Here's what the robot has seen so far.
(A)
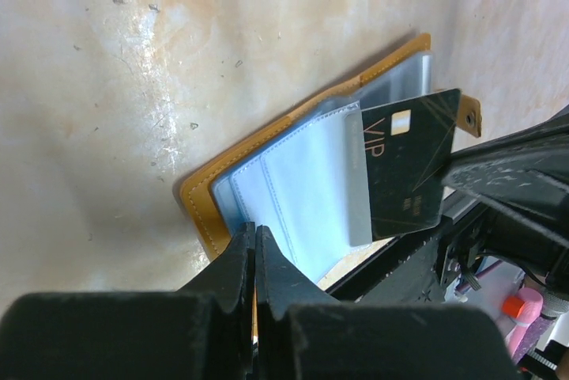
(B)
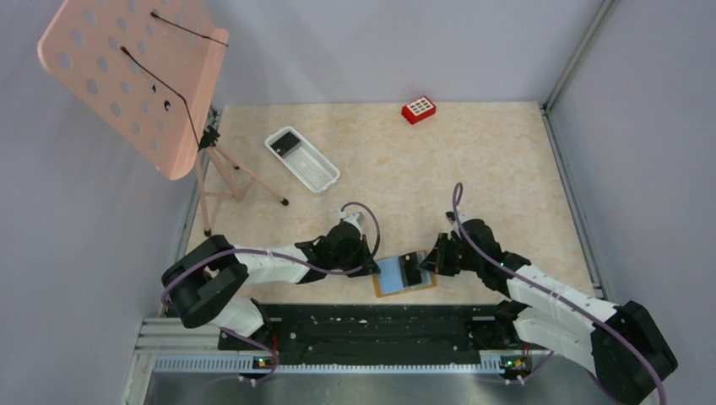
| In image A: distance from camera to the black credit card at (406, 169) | 6.7 inches. |
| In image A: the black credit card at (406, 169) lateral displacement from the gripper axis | Right by 3.0 inches. |
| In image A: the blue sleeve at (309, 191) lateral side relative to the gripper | Right. |
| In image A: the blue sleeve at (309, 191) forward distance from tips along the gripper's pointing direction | 0.9 inches. |
